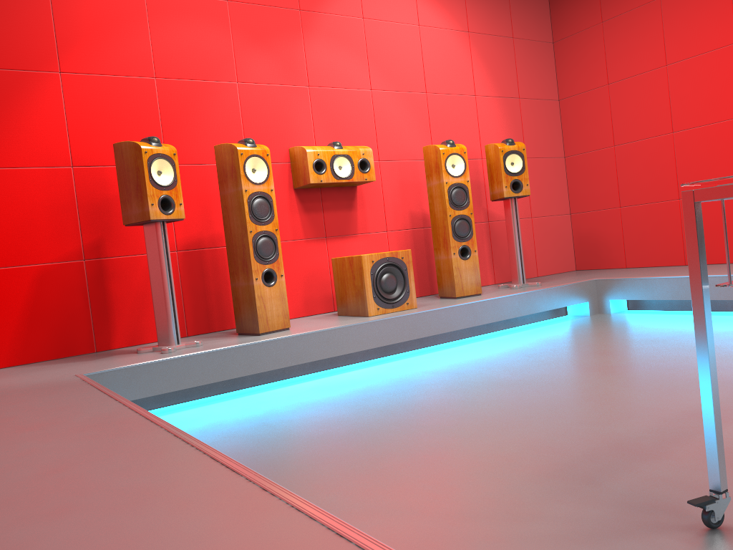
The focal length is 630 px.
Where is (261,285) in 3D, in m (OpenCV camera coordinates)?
(-0.55, 0.05, 3.35)

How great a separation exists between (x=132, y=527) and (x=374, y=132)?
3782 mm

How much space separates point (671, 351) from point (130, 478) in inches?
101

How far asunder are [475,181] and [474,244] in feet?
3.06

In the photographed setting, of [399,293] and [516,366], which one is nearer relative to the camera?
[516,366]

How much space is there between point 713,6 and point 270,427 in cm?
419

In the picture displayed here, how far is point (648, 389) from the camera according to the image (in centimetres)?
236

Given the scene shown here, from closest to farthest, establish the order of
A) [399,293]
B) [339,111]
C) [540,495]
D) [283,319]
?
[540,495] < [283,319] < [399,293] < [339,111]

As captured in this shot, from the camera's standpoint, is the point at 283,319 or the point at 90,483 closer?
the point at 90,483

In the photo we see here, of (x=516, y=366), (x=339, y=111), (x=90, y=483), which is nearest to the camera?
(x=90, y=483)

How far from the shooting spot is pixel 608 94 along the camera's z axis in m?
5.16

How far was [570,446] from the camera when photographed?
1.84 metres

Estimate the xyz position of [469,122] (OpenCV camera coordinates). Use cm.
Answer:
(81, -120, 497)

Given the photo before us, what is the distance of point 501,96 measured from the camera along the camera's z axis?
17.0 ft

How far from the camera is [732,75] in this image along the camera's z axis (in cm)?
435

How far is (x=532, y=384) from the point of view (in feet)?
8.65

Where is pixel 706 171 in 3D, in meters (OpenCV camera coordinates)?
(2.45, -0.74, 4.57)

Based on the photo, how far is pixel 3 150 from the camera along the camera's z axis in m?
3.21

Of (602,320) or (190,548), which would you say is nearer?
(190,548)

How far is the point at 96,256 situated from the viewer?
11.3ft

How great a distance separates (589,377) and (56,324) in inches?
104

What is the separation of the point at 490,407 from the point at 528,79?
379 centimetres

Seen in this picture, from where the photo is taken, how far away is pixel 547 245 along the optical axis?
5416 millimetres
